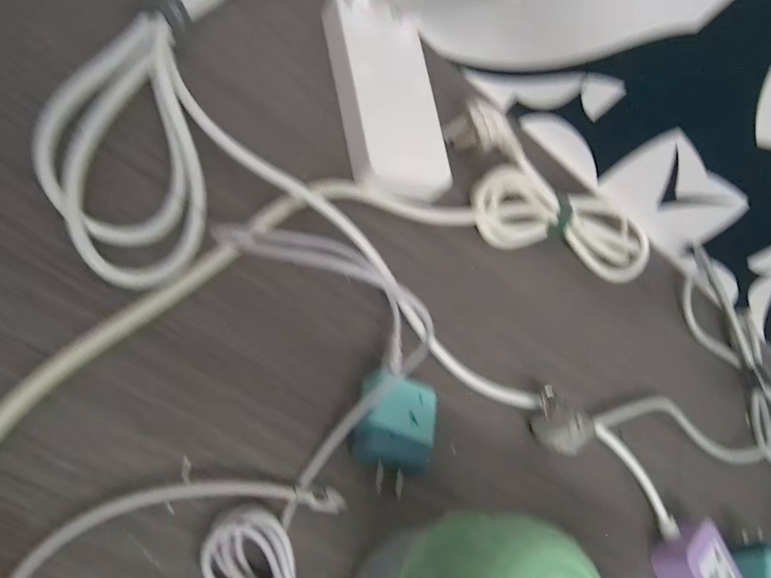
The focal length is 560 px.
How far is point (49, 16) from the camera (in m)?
0.293
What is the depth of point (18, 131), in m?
0.269
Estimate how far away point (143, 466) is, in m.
0.258
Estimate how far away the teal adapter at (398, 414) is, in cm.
29.8
